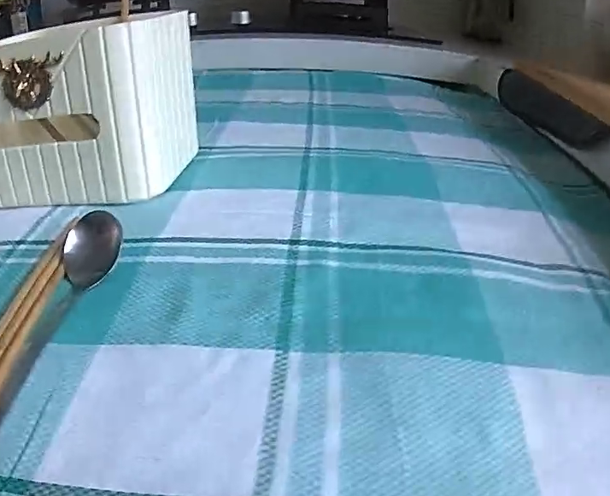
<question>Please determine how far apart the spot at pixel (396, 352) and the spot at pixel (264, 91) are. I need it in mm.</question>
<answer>Around 516 millimetres.</answer>
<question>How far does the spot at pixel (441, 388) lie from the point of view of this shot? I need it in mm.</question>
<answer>Around 201 millimetres.</answer>
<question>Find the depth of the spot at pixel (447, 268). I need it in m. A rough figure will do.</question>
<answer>Around 0.29 metres.</answer>
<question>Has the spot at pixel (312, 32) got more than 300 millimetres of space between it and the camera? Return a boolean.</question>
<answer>True</answer>
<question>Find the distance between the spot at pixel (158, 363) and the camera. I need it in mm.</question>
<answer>Around 206 millimetres.</answer>
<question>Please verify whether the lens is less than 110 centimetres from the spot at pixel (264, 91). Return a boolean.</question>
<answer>True</answer>
